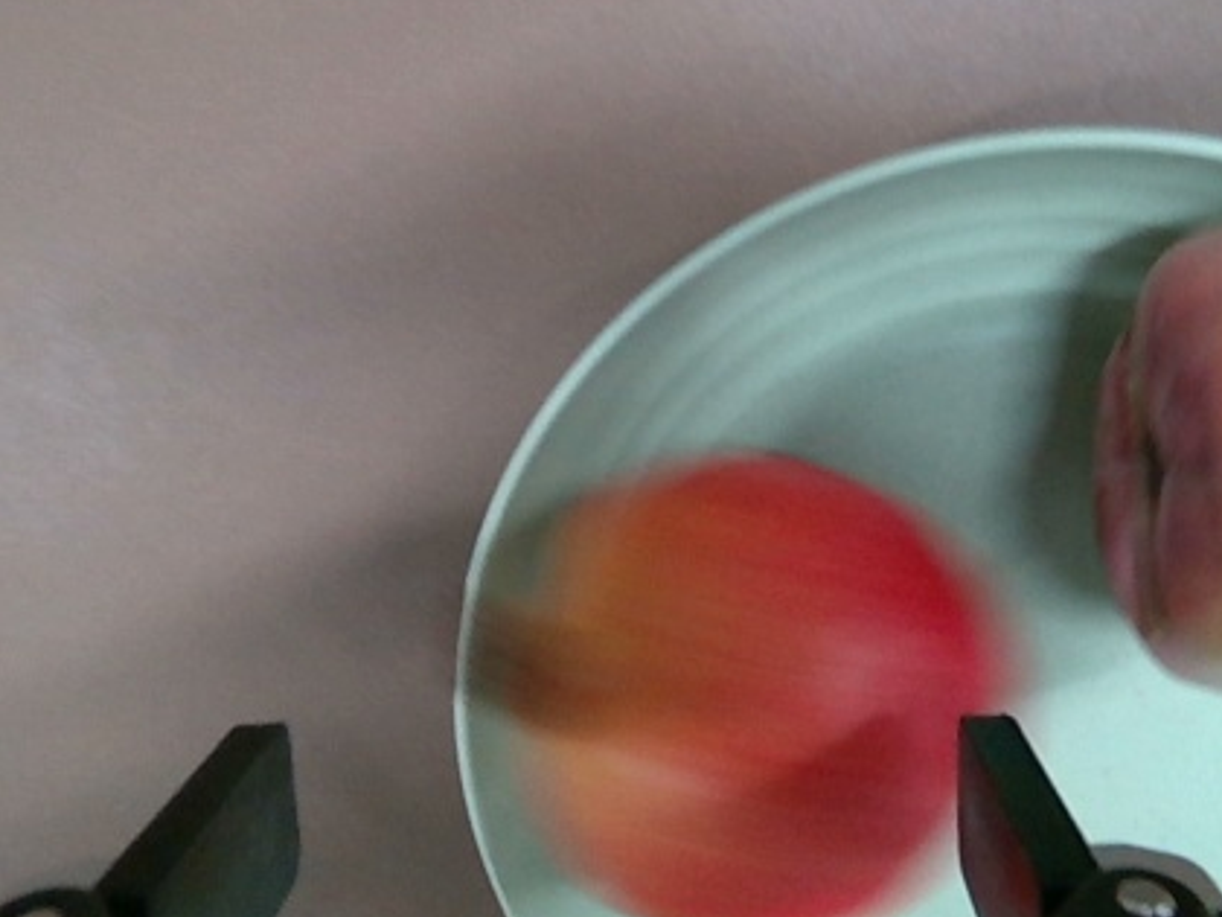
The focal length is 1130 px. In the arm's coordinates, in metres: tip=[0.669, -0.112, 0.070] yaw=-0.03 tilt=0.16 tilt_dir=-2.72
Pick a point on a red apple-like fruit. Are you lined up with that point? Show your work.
Red apple-like fruit: at (755, 688)
Spot straight below the gripper: (647, 695)
Gap right in the picture ~ 0.017 m
Gap up in the picture ~ 0.002 m
Picture right, in the arm's axes = (cos(yaw), sin(yaw)) = (cos(-0.03), sin(-0.03)) = (1.000, -0.030)
Picture up, in the arm's axes = (-sin(yaw), cos(yaw)) = (0.030, 1.000)
Move = gap right * picture right + gap up * picture up = 0.017 * (1.000, -0.030) + 0.002 * (0.030, 1.000) = (0.017, 0.001) m
Goal = tip + move = (0.669, -0.112) + (0.017, 0.001) = (0.686, -0.111) m
Length of the move = sqrt(0.017**2 + 0.001**2) = 0.017 m
Lined up (within 0.02 m)? 0.017 < 0.02, so yes
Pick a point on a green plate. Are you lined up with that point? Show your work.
Green plate: at (926, 289)
Spot straight below the gripper: (647, 695)
Gap right in the picture ~ 0.044 m
Gap up in the picture ~ 0.057 m
Picture right, in the arm's axes = (cos(yaw), sin(yaw)) = (cos(-0.03), sin(-0.03)) = (1.000, -0.030)
Picture up, in the arm's axes = (-sin(yaw), cos(yaw)) = (0.030, 1.000)
Move = gap right * picture right + gap up * picture up = 0.044 * (1.000, -0.030) + 0.057 * (0.030, 1.000) = (0.046, 0.056) m
Goal = tip + move = (0.669, -0.112) + (0.046, 0.056) = (0.715, -0.056) m
Length of the move = sqrt(0.046**2 + 0.056**2) = 0.072 m
Lined up (within 0.02 m)? 0.072 >= 0.02, so no
